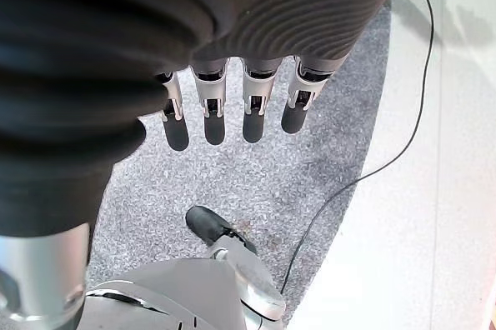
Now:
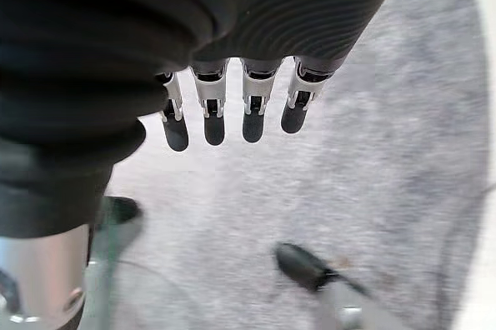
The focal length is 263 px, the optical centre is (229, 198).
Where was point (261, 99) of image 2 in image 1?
on the gripper
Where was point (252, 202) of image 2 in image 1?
[172, 164]
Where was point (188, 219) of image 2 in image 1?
hidden
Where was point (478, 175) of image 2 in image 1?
[354, 167]
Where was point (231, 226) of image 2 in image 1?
[148, 184]
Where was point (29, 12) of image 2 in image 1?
on the gripper
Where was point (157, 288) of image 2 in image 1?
hidden
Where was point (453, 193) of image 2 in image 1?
[334, 179]
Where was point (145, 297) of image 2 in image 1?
hidden
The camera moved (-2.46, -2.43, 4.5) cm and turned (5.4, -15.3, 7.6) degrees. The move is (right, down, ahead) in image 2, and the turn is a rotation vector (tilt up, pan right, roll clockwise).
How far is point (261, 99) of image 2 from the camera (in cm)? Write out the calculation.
Match in image 1: it moves with the camera, so can't triangulate
Depth by eye ≈ 16.4 cm
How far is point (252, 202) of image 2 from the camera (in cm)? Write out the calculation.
Match in image 1: (172, 164)
Lens distortion: small
Corrected for the turn = (172, 164) rotated by (-5.4, 15.3, -7.6) degrees = (241, 193)
Shift in x = 241 − 252 = -11 px
Pixels from centre = 241 − 229 = 12 px
Depth = (focal length × move right − pixels from centre × move ahead) ÷ shift = (263 × (-2.46) − 12 × 4.5) ÷ (-11) = (-646.98 − 54) ÷ (-11) = -700.98 ÷ (-11) = 63.7 cm
